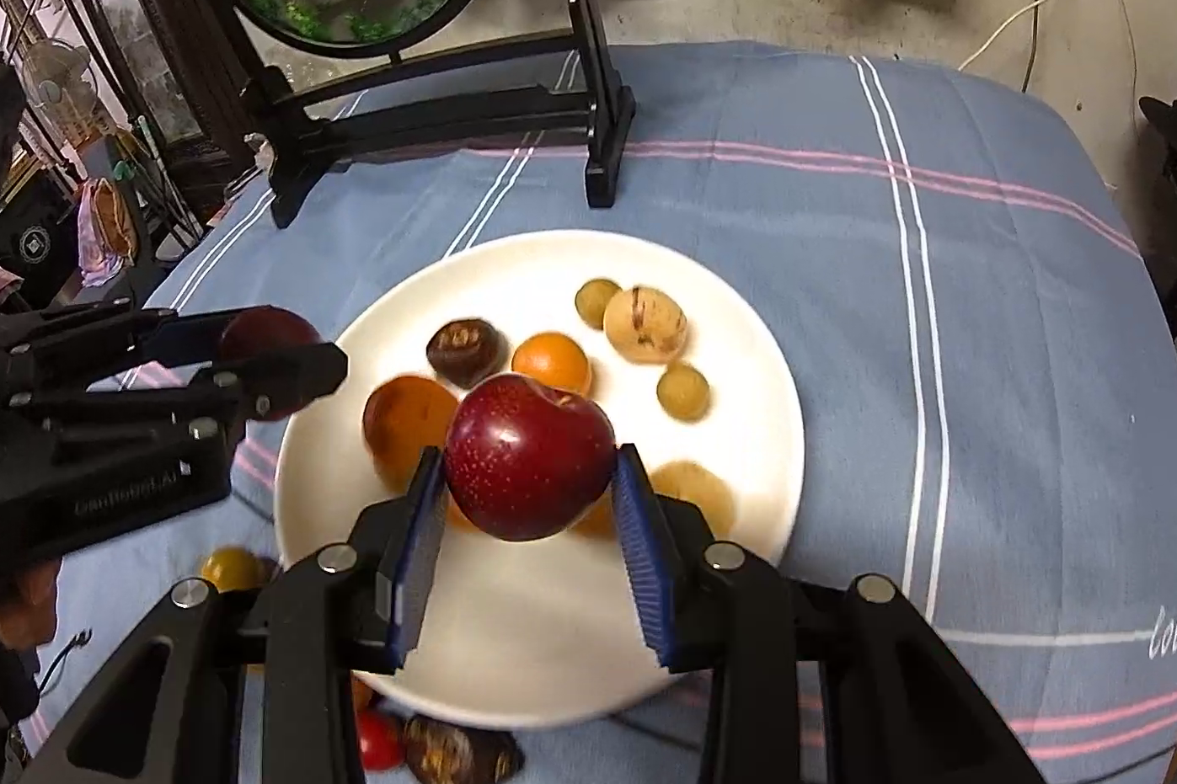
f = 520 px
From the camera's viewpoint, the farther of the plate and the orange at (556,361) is the orange.
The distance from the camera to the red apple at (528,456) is 10 centimetres.
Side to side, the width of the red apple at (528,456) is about 4 centimetres.
